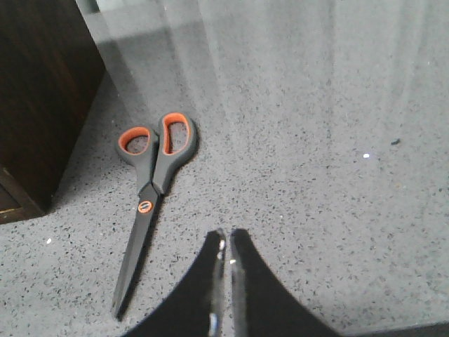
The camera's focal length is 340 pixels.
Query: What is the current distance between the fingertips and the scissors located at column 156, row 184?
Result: ~17.2 cm.
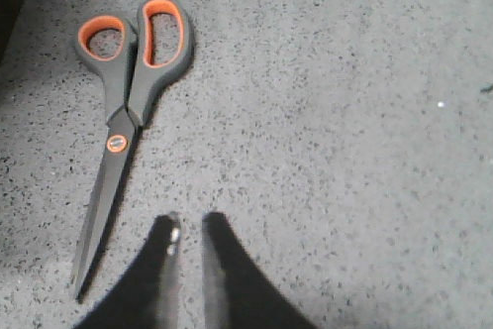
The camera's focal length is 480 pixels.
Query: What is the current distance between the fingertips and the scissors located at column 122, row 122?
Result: ~16.2 cm.
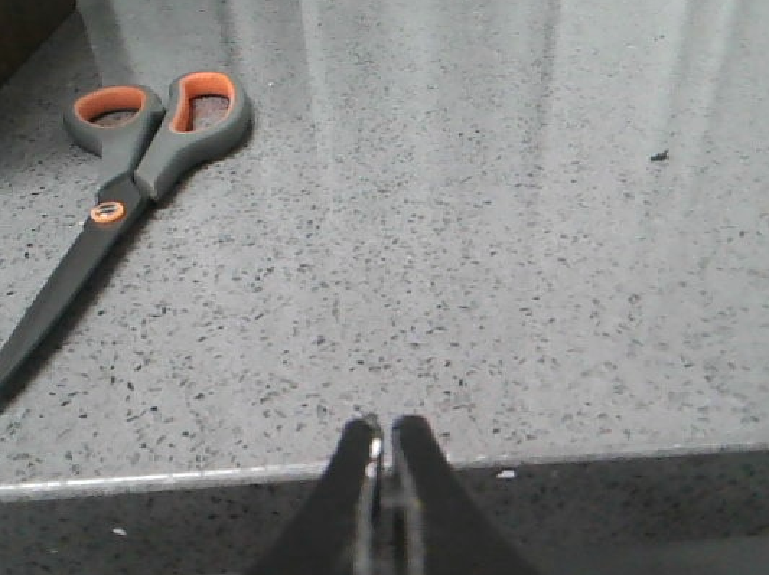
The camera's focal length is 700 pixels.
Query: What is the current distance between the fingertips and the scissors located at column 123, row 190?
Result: ~17.7 cm.
